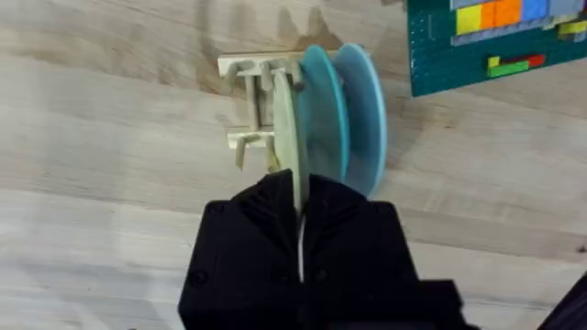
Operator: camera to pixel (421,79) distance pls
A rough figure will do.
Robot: around 12 in
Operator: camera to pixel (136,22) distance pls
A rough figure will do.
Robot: around 11 in
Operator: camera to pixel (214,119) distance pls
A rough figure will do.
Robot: around 12 in
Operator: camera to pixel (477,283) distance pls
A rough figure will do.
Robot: around 17 in
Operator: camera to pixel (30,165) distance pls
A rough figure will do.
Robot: around 13 in
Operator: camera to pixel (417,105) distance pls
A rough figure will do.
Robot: around 13 in
